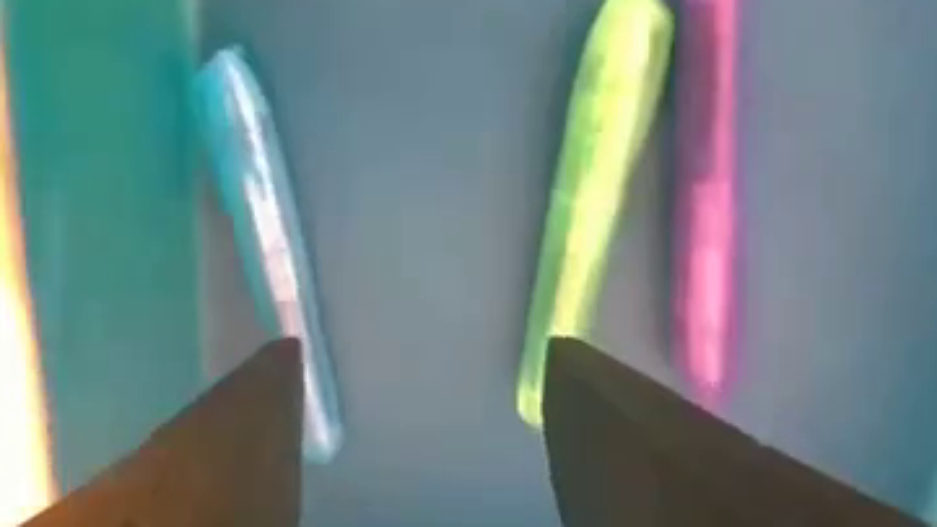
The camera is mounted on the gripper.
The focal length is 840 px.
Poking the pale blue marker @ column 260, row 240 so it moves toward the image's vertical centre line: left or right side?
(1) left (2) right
1
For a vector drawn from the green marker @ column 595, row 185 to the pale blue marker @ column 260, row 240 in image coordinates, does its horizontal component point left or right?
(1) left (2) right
1
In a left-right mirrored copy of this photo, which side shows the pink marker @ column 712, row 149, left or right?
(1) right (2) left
2
